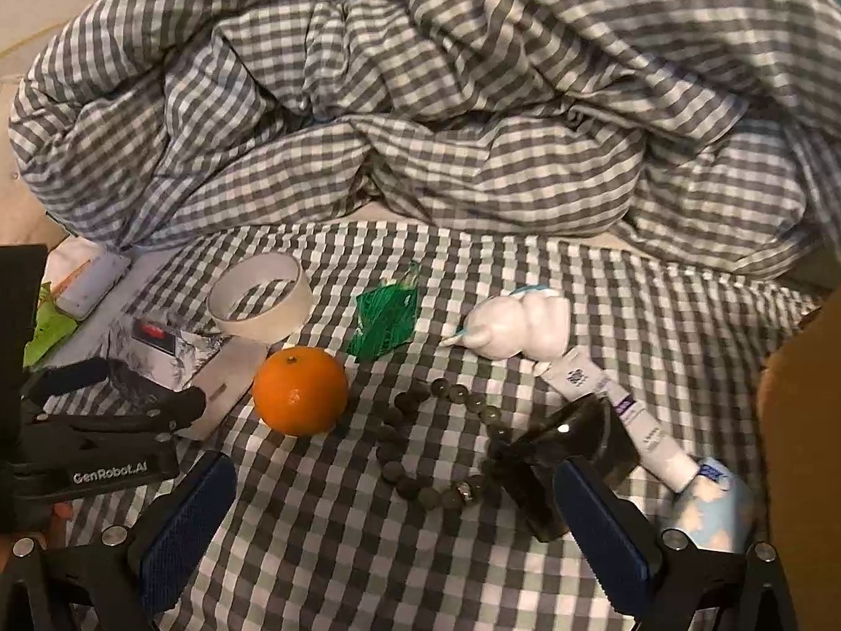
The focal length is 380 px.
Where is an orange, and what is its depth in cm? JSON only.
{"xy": [302, 386], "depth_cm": 20.0}
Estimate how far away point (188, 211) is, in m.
0.346
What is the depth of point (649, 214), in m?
0.281
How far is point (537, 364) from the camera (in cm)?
23.1
